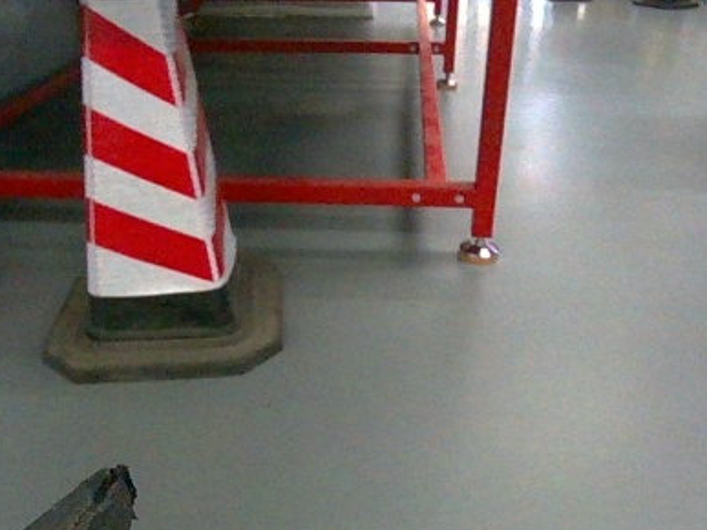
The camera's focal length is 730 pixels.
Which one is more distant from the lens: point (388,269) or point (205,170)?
Point (388,269).
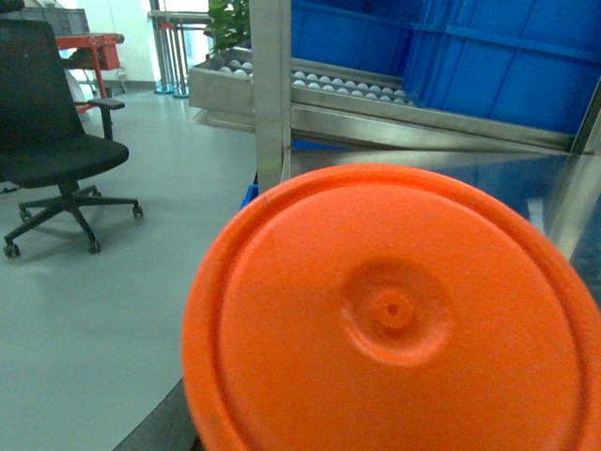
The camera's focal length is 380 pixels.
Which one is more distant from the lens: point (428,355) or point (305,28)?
Point (305,28).
